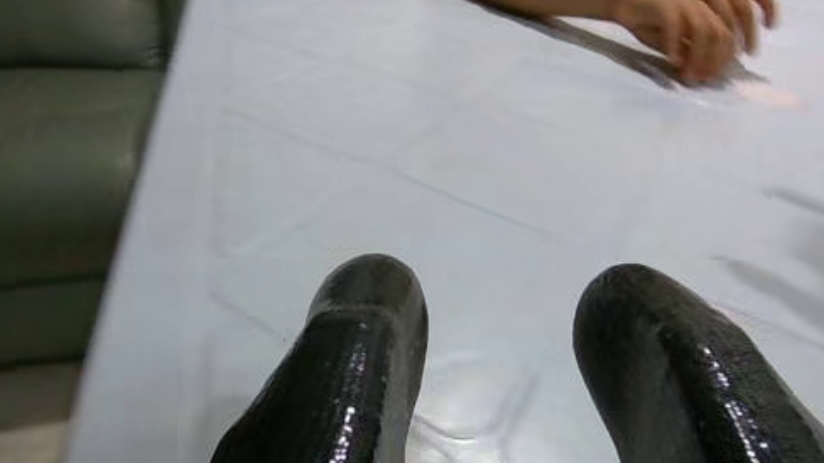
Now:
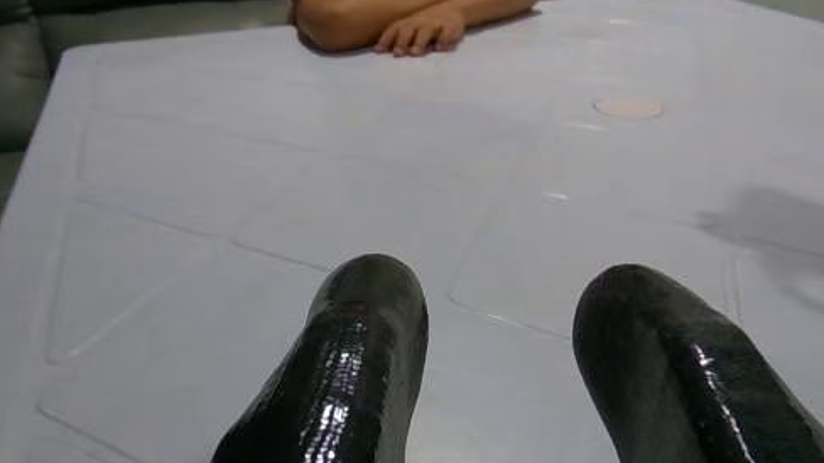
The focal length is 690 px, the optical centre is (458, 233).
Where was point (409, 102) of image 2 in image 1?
[546, 61]
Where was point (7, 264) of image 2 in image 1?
[171, 162]
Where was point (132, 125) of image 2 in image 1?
[271, 49]
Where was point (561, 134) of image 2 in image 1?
[709, 112]
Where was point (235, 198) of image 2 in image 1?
[384, 130]
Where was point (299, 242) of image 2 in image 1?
[455, 181]
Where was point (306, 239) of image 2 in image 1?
[462, 179]
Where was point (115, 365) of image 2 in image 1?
[290, 272]
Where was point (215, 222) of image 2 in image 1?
[368, 150]
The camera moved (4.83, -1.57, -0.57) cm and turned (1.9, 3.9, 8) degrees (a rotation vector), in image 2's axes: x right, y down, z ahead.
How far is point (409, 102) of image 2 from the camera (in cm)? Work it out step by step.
Same point in image 1: (546, 61)
Lens distortion: small
Corrected for the turn = (546, 61) rotated by (-1.9, -3.9, -8) degrees = (475, 79)
Parallax in x = 475 - 409 = 66 px
Pixels from centre = 475 - 458 = 17 px
Depth = (focal length · move right - pixels from centre · move ahead) / parallax = (690 · 4.83 - 17 · (-0.57)) / 66 = (3332.7 - (-9.69)) / 66 = 3342.39 / 66 = 50.6 cm
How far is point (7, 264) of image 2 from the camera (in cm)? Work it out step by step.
Same point in image 1: (171, 162)
Lens distortion: small
Corrected for the turn = (171, 162) rotated by (-1.9, -3.9, -8) degrees = (109, 228)
Parallax in x = 109 - 7 = 102 px
Pixels from centre = 109 - 458 = -349 px
Depth = (focal length · move right - pixels from centre · move ahead) / parallax = (690 · 4.83 - (-349) · (-0.57)) / 102 = (3332.7 - 198.93) / 102 = 3133.77 / 102 = 30.7 cm
